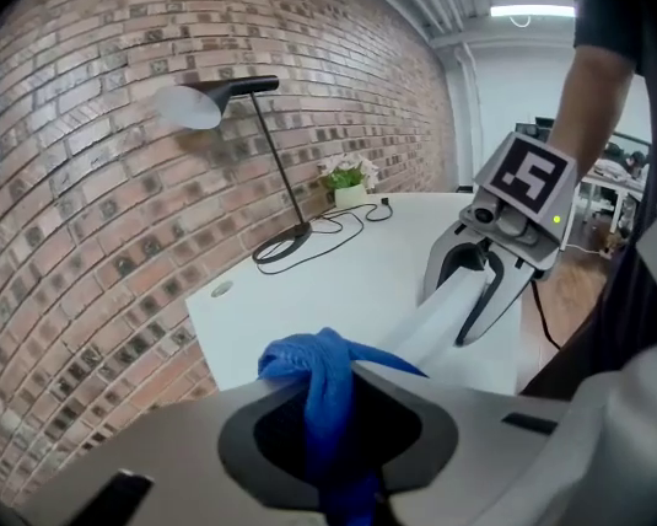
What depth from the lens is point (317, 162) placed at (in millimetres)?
650

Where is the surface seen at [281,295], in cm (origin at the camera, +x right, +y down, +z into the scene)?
(-8.2, 5.7, 31.5)

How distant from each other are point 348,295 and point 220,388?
0.211 metres

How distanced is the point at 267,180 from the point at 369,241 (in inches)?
14.46

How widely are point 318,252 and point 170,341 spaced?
0.465 m

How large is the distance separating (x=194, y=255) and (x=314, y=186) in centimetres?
46.4

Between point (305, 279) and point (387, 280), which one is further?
point (305, 279)

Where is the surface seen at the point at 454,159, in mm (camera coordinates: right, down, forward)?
(2034, -1719, 2456)

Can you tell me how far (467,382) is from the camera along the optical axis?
4.72 inches

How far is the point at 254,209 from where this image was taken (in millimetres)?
521

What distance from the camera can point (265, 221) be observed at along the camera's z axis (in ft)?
1.817

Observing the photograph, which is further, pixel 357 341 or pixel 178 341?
pixel 178 341

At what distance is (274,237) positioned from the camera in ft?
1.835

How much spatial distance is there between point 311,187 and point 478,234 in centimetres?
59.2

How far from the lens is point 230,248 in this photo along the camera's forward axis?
48.8 cm

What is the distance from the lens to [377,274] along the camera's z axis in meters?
0.295

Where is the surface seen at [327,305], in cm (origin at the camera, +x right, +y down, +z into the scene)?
(-0.2, 6.2, 26.4)

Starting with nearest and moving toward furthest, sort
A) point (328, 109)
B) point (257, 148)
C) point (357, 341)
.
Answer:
point (357, 341), point (257, 148), point (328, 109)

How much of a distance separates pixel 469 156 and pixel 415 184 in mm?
2305

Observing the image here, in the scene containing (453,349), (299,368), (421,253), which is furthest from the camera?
(421,253)

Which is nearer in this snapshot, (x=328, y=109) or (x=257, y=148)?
(x=257, y=148)

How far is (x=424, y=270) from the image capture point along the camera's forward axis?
271 mm

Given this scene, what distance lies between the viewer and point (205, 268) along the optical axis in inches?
17.51
